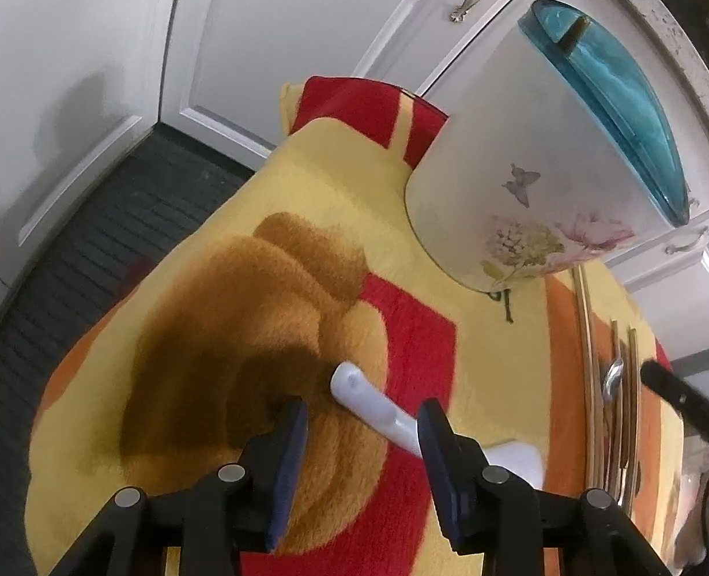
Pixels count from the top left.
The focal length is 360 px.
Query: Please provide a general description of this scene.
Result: A colourful cloth in yellow, red, orange and brown is spread out beside white panelled cabinet doors, with a dark ribbed surface visible to the left. A white container with a floral design and a translucent blue lid stands on the cloth, along with a white spoon and several slender utensils. The black jaws of a gripper extend into view from the bottom.
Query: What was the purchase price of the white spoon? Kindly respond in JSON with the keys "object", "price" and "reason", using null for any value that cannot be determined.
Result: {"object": "white spoon", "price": null, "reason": "The purchase price cannot be determined from the photo."}
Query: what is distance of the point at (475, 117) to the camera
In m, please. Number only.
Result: 0.129
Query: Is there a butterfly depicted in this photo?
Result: Yes, a butterfly is depicted.
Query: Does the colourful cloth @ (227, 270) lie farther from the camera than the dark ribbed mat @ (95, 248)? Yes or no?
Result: No.
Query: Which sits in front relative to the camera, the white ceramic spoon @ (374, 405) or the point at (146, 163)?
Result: white ceramic spoon @ (374, 405)
